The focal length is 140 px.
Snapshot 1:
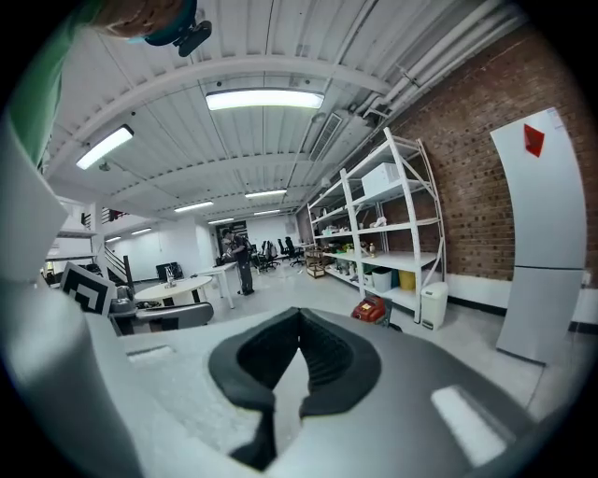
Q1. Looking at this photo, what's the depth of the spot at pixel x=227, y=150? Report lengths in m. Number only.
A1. 2.2

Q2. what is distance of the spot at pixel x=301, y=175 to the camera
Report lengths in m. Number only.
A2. 3.9

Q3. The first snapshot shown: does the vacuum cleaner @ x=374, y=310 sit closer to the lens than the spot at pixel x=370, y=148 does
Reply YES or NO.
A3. YES

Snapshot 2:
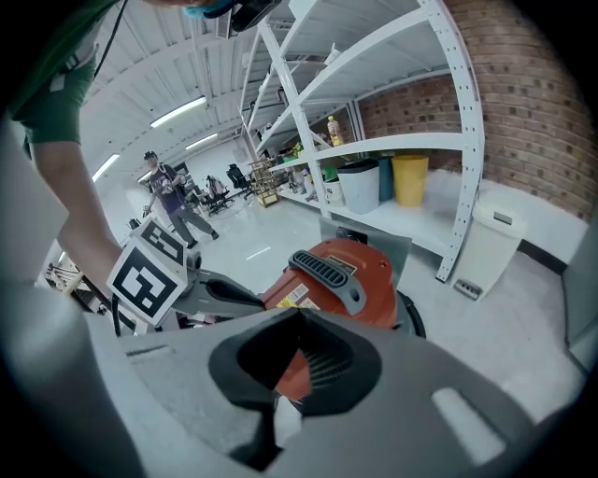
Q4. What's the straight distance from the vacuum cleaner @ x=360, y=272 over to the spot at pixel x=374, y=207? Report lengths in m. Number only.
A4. 0.8

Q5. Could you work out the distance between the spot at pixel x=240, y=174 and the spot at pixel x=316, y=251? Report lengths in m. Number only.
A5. 4.6

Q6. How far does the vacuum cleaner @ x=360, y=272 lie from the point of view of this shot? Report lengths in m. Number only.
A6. 0.2

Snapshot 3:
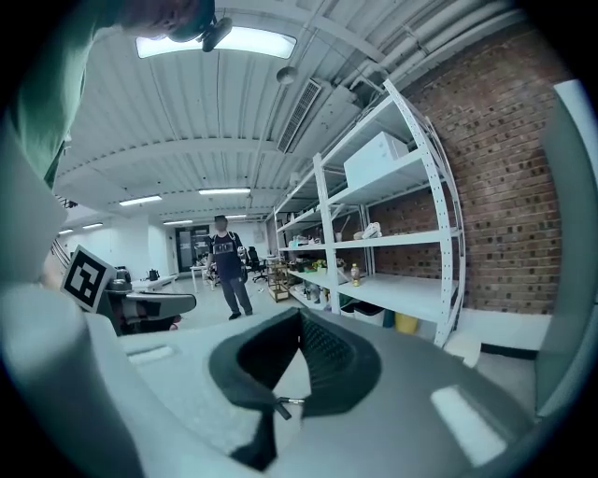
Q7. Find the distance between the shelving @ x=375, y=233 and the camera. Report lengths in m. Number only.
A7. 1.0

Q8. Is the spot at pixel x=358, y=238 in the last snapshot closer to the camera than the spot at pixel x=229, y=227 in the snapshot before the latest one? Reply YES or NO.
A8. YES

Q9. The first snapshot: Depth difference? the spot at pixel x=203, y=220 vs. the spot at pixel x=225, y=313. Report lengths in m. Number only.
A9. 3.2

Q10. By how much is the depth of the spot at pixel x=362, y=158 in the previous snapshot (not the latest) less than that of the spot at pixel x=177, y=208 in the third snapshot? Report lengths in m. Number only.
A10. 2.8

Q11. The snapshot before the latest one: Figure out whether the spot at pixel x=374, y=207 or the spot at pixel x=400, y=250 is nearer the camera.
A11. spot at pixel x=400, y=250

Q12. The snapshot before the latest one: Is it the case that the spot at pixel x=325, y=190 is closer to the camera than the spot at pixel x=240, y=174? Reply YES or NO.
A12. YES

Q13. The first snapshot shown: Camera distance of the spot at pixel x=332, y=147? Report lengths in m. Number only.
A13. 2.2

